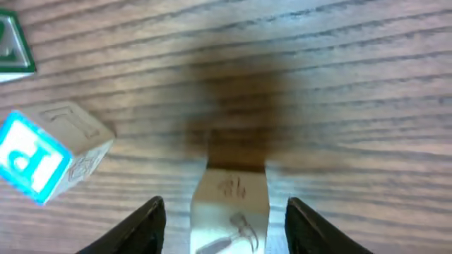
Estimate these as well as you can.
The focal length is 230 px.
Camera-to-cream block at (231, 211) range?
8.5 centimetres
